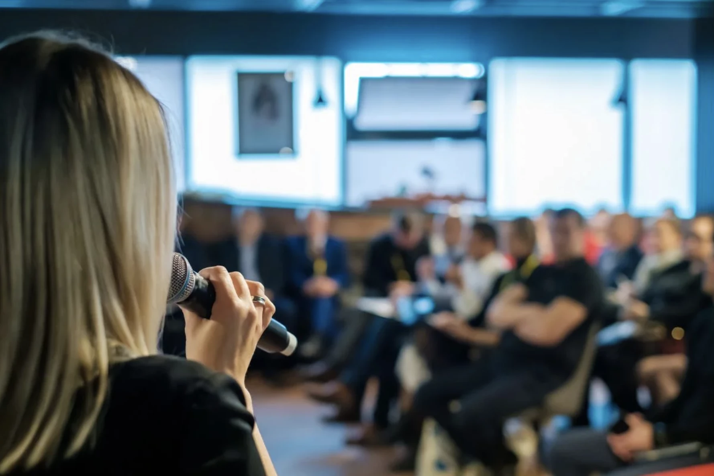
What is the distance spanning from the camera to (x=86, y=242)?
72 cm

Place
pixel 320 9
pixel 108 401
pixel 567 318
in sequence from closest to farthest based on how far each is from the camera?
pixel 108 401 → pixel 567 318 → pixel 320 9

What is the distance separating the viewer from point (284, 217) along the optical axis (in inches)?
278

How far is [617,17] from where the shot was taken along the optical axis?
32.4 ft

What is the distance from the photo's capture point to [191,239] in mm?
6285

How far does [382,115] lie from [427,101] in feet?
1.90

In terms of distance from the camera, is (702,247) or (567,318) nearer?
(567,318)

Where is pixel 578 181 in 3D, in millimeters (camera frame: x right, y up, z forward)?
(2768, 699, 9930)

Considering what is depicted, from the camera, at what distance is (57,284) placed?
70 cm

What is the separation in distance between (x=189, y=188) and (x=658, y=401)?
5.60 m

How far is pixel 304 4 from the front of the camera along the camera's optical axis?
8875 mm

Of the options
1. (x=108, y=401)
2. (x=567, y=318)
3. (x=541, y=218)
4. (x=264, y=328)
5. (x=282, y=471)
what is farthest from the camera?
(x=541, y=218)

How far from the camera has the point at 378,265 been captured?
19.9ft

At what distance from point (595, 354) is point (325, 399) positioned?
1.82 m

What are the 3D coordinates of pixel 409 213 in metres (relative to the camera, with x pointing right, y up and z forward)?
(0.40, 0.19, 6.10)

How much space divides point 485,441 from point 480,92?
21.3 feet

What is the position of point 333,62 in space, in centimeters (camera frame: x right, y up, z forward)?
(-28, 207, 937)

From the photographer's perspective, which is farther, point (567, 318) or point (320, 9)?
point (320, 9)

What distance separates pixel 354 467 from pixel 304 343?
8.19 ft

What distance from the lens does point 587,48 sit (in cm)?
987

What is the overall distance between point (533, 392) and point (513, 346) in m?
0.22

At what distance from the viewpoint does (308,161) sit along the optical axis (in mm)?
9352

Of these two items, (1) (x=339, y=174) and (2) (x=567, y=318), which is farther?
(1) (x=339, y=174)
